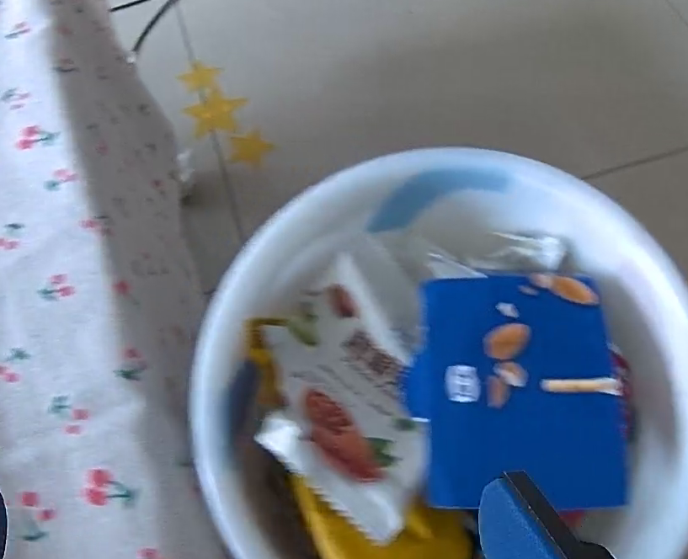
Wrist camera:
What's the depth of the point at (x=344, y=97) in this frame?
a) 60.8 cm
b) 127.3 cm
a
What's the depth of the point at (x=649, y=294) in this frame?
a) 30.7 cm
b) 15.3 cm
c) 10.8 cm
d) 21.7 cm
d
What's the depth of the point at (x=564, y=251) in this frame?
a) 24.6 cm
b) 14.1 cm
a
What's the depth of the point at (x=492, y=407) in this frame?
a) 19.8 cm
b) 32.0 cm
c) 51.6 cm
a
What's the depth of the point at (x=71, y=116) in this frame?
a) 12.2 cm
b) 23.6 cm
b
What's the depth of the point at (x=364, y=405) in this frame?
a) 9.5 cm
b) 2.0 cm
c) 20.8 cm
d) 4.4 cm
c
